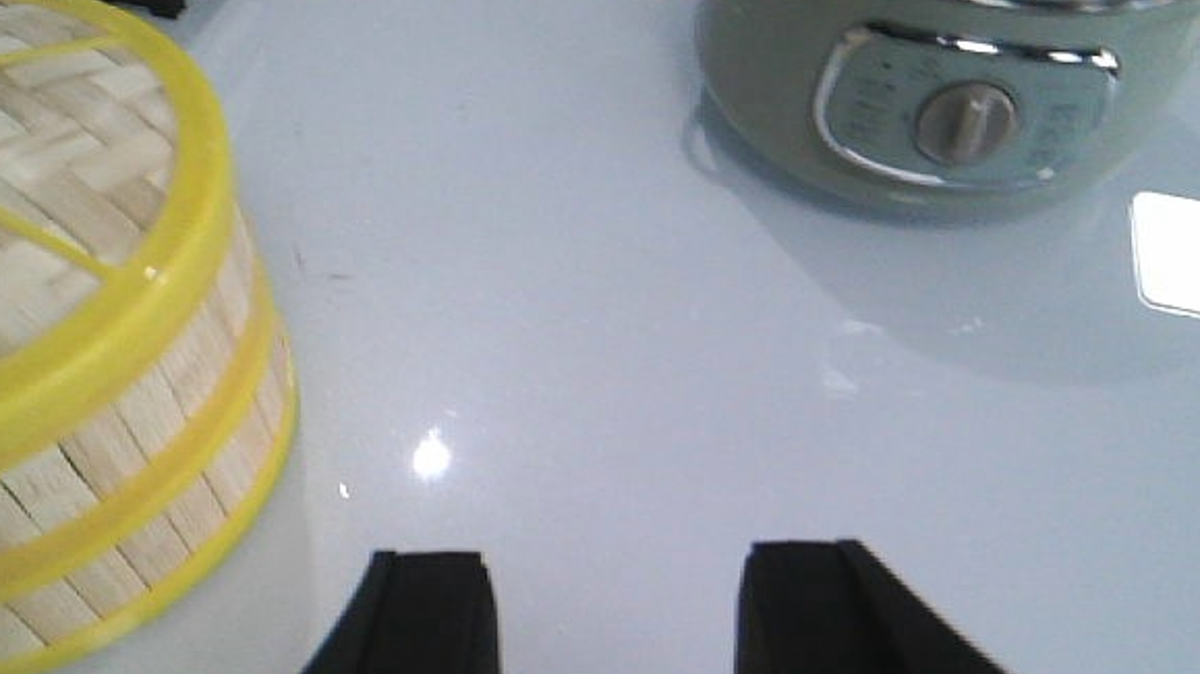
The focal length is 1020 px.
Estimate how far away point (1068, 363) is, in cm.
46.3
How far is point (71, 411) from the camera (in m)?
0.287
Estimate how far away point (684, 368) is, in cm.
45.1
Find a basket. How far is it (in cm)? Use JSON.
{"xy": [119, 399], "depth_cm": 30.0}
